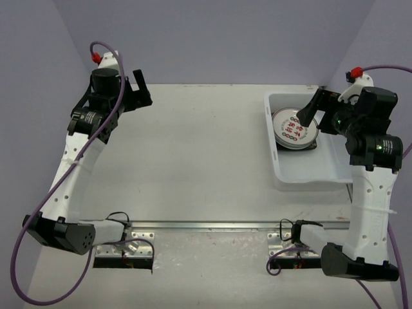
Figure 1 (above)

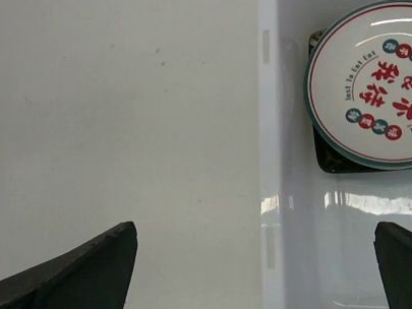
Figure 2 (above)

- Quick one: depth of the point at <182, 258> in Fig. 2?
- The z-distance from the camera to the point at <182, 258> in Fig. 2 is 55.6 cm.
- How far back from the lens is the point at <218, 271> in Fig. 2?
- The point at <218, 271> in Fig. 2 sits 53.2 cm from the camera.
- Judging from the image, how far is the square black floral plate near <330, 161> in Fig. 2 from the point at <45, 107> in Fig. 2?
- The straight-line distance between the square black floral plate near <330, 161> in Fig. 2 and the point at <45, 107> in Fig. 2 is 50.0 cm.
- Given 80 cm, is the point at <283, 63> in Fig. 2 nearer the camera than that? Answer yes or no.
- yes
